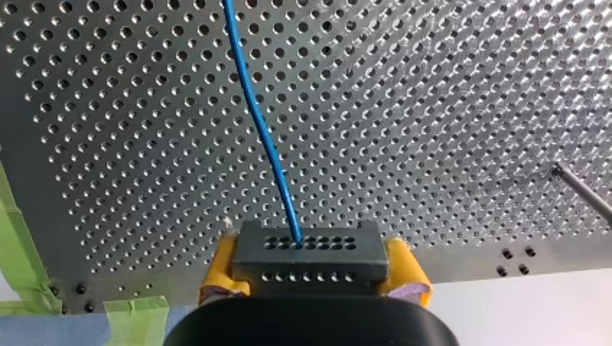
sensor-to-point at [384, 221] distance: 48.6 centimetres.
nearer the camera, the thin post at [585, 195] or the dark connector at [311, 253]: The dark connector.
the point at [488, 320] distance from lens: 88.8 centimetres.
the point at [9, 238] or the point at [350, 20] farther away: The point at [9, 238].
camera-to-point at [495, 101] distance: 41.7 centimetres.
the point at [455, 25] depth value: 37.2 centimetres.
